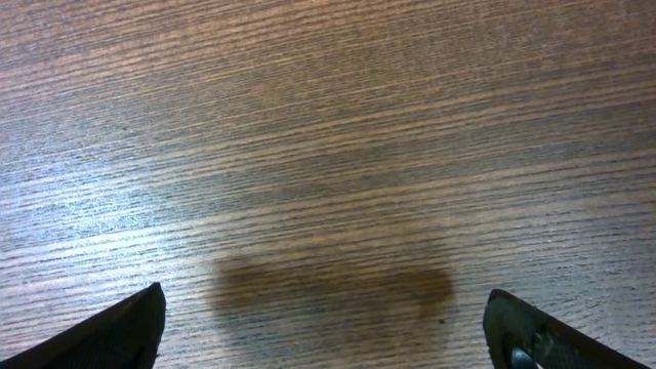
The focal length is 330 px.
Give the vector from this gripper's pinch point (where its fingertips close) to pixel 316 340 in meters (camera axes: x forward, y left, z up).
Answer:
(0.017, 0.003, -0.018)

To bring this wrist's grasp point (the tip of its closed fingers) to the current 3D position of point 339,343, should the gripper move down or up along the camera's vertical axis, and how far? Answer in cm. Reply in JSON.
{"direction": "down", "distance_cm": 1.9}

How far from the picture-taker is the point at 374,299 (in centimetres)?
11.1

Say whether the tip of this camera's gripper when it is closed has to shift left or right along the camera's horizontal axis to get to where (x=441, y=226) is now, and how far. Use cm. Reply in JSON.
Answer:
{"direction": "right", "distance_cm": 3.9}

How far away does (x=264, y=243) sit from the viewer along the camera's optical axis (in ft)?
0.374

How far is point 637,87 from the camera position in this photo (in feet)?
0.359

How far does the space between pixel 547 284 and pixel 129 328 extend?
0.404 feet

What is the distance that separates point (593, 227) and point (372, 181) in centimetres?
7.4

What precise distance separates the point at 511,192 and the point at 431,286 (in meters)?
0.041

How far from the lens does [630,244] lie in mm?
107

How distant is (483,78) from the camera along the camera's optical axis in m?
0.113

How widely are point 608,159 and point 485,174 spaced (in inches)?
1.59

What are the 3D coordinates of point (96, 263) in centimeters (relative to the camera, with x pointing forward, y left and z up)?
(11.6, 8.0, -2.8)

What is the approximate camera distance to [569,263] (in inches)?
4.25

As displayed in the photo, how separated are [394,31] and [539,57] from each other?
0.050 metres

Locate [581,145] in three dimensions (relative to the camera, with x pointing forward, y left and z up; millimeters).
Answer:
(109, -85, 13)

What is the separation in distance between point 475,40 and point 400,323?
0.326 ft

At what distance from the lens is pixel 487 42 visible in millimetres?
113

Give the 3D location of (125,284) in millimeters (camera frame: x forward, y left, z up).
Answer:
(116, 70, -35)

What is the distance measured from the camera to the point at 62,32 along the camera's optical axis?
119 mm

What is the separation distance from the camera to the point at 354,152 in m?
0.114

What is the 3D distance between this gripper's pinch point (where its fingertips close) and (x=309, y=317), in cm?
2.1
